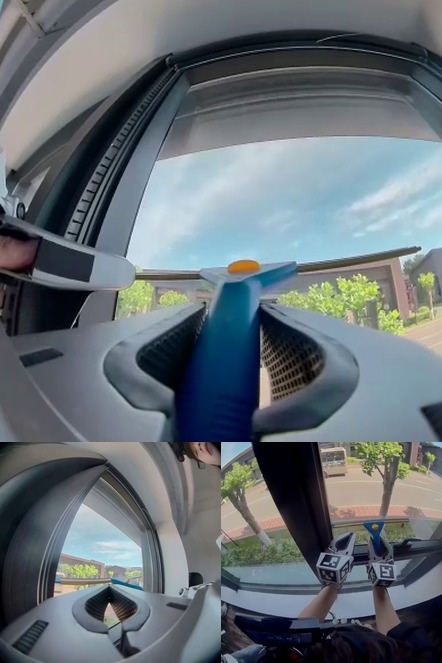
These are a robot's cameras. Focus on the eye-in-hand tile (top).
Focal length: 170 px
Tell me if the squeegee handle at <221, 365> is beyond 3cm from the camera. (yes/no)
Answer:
yes
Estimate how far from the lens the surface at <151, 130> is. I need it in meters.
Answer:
approx. 0.305m
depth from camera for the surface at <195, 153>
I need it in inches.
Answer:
approx. 18.5in
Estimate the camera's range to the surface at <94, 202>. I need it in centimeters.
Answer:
approx. 20.1cm
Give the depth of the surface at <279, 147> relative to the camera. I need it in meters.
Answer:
approx. 0.412m
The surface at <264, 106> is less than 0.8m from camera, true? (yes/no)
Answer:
yes
